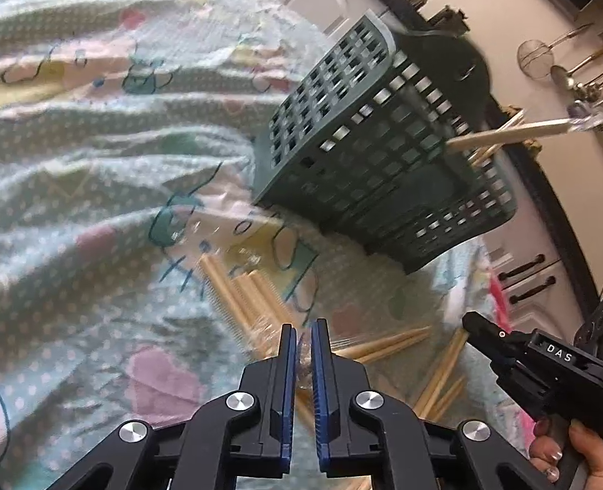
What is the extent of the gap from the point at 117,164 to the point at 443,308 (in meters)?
0.304

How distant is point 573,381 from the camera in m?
0.172

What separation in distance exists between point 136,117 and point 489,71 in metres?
0.246

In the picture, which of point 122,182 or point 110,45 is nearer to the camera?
point 122,182

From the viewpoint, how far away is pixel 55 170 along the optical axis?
0.115m

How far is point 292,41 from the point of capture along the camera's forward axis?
39.5 centimetres

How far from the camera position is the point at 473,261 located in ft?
1.438

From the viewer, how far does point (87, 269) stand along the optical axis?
0.368 feet

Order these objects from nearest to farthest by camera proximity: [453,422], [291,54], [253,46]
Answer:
[453,422], [253,46], [291,54]

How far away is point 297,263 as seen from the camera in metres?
0.201

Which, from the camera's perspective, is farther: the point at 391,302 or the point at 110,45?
the point at 391,302

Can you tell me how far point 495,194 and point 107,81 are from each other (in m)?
0.269

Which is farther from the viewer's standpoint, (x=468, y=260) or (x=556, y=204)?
(x=556, y=204)

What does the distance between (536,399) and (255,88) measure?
0.358 metres

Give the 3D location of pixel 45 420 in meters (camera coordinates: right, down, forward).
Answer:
(-0.086, 0.058, 0.079)

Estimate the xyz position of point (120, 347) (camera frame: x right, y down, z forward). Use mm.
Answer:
(-68, 38, 112)

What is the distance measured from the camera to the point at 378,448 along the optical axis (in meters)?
0.066

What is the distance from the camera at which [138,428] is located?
63 mm

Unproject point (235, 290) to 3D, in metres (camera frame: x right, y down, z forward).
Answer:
(-0.032, 0.022, 0.162)

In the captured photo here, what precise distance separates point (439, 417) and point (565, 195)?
1191 mm

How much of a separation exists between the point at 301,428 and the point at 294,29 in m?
0.499

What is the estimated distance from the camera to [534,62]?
3.033 ft

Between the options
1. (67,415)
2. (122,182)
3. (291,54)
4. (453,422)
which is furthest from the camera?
(291,54)
